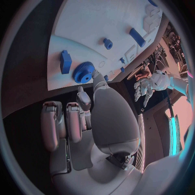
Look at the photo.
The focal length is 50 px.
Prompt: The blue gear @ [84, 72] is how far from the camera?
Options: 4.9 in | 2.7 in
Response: 4.9 in

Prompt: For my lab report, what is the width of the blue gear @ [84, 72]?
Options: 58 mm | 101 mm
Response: 58 mm

